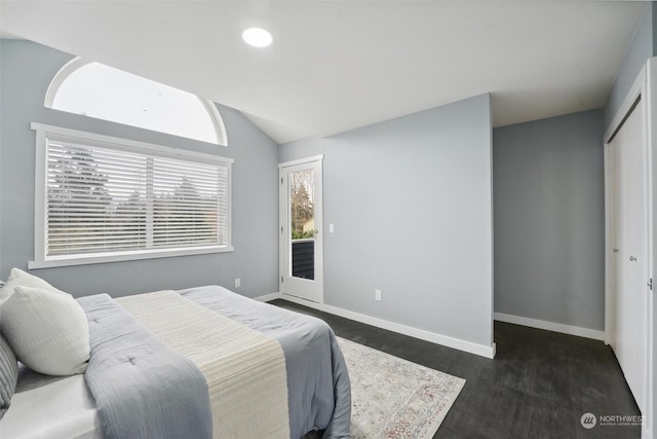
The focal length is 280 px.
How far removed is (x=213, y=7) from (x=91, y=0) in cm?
60

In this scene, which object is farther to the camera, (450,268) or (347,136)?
(347,136)

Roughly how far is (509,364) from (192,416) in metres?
2.46

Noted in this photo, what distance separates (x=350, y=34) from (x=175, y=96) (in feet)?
8.87

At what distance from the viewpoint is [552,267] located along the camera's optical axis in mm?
3082

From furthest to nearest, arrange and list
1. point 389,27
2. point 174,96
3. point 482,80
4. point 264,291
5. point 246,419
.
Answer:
point 264,291
point 174,96
point 482,80
point 389,27
point 246,419

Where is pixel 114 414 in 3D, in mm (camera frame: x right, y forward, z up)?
(-689, 890, -628)

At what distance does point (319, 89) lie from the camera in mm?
2455

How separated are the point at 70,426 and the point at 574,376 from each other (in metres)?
3.03

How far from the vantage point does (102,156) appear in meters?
2.85

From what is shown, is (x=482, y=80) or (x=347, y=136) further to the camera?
(x=347, y=136)

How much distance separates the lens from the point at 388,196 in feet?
10.5

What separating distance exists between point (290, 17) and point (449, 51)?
109 cm

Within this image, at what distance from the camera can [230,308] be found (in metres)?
1.88

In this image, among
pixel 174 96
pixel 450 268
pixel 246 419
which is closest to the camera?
pixel 246 419

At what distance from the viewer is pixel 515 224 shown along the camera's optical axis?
10.9 ft

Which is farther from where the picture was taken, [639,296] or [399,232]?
[399,232]

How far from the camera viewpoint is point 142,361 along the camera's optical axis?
112 cm

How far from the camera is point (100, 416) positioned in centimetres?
89

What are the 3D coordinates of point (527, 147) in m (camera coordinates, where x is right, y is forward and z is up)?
(2.32, 3.23, 0.84)

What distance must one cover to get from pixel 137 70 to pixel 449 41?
2.25 metres

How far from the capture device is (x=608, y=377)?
6.93 feet

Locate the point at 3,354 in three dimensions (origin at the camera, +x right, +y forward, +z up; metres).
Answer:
(-1.13, 0.96, -0.47)
